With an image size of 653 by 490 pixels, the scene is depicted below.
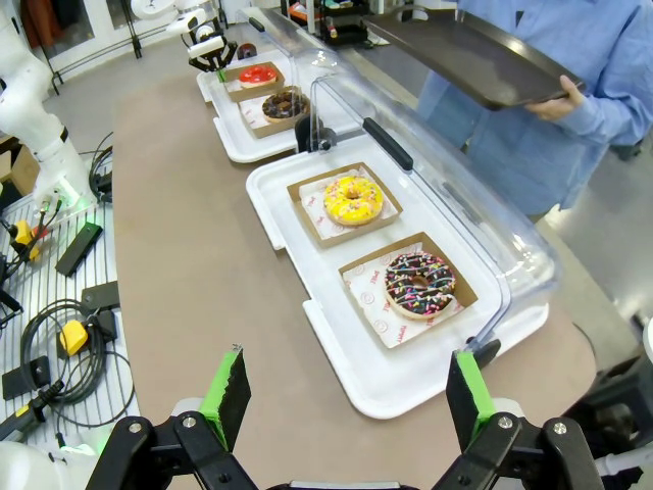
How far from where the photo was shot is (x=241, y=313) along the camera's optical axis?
49.0cm

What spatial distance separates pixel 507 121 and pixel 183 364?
2.136ft

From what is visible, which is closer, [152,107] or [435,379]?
[435,379]

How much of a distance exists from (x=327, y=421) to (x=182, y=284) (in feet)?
0.948

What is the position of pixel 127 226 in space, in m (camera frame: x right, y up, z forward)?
(-0.359, 0.050, 0.595)

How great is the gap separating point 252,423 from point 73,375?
0.434 metres

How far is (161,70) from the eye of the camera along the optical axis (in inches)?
104.67

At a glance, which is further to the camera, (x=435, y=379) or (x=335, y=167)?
(x=335, y=167)

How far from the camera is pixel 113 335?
2.031 ft

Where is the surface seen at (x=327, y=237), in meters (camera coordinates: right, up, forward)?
(0.000, 0.025, 0.553)

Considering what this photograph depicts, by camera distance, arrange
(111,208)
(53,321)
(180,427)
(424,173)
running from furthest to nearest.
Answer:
(111,208) > (53,321) > (424,173) > (180,427)

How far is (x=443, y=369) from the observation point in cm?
41.2

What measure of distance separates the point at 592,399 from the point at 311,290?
1.064 meters

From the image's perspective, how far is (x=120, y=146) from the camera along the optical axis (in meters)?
0.743

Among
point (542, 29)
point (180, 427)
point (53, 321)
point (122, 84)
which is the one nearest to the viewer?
point (180, 427)

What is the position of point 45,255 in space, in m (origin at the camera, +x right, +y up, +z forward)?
(-0.722, -0.004, 0.752)

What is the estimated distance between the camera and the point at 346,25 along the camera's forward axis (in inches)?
104.78

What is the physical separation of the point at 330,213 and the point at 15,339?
0.772 m

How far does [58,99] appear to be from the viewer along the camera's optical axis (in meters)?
2.677

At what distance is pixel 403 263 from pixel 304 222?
0.573 ft

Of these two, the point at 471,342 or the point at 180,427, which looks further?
the point at 471,342

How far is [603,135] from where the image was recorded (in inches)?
17.20

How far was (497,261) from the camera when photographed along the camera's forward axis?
1.005 ft
